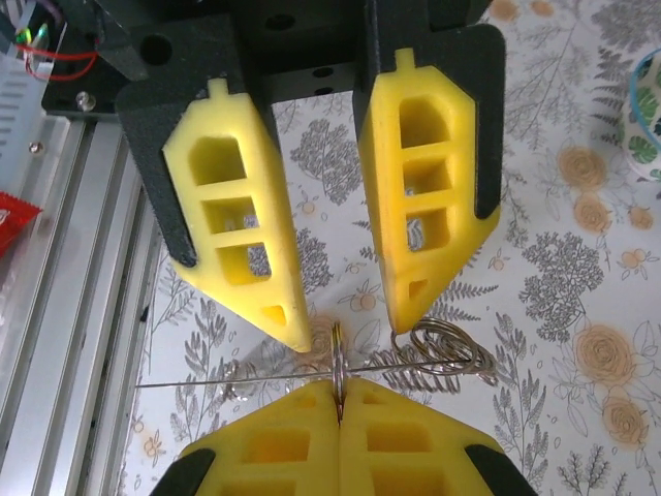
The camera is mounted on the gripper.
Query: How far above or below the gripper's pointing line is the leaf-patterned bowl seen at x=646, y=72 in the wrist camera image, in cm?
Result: Up: 6.4 cm
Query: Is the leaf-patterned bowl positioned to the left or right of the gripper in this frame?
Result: Right
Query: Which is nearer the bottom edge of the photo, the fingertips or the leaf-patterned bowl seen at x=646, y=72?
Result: The fingertips
